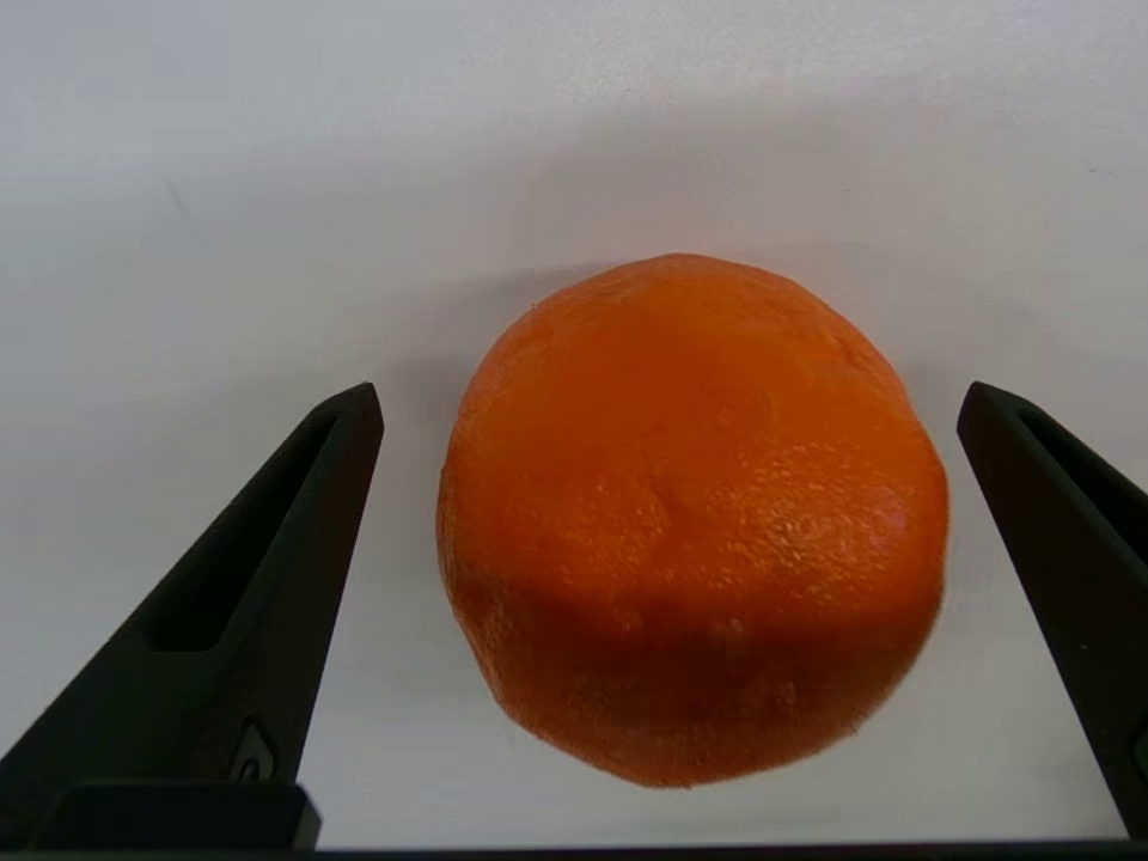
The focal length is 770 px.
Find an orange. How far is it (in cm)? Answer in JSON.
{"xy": [692, 504], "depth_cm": 8.3}
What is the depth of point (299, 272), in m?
0.14
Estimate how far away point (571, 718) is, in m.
0.09
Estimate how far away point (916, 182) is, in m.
0.14
